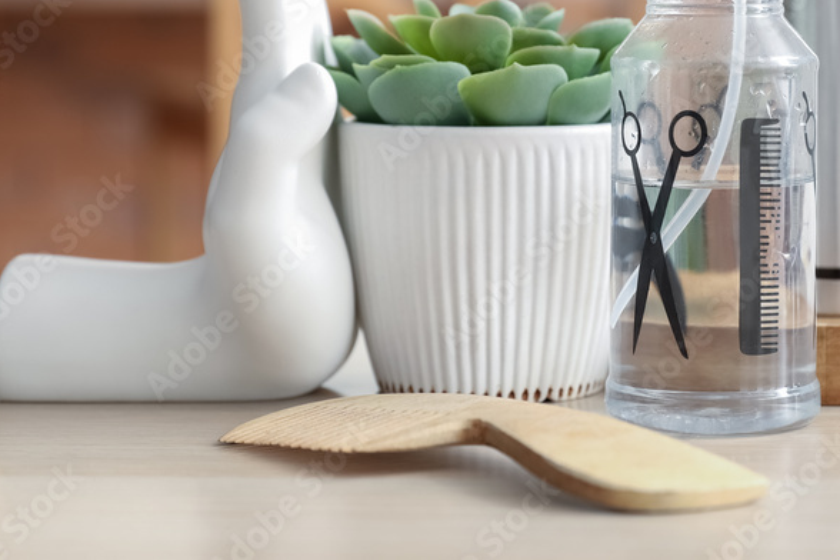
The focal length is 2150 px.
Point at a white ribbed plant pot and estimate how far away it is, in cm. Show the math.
Position in the image: (480, 256)
Edge pixels: (400, 127), (569, 396)
Apparent size = sqrt((569 - 400)^2 + (396 - 127)^2) = 318 px
Actual size ≈ 10.4 cm
Depth = focal length * actual size / apparent size = 2150 * 10.4 / 318 = 70.3 cm
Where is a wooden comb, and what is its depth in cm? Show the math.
Position in the image: (522, 437)
Edge pixels: (222, 437), (766, 480)
Apparent size = sqrt((766 - 222)^2 + (480 - 437)^2) = 546 px
Actual size ≈ 15.6 cm
Depth = focal length * actual size / apparent size = 2150 * 15.6 / 546 = 61.4 cm
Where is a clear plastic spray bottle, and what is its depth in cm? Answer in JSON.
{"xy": [707, 60], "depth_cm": 66.6}
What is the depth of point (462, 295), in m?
0.701
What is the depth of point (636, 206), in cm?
66.8
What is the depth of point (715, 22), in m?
0.672
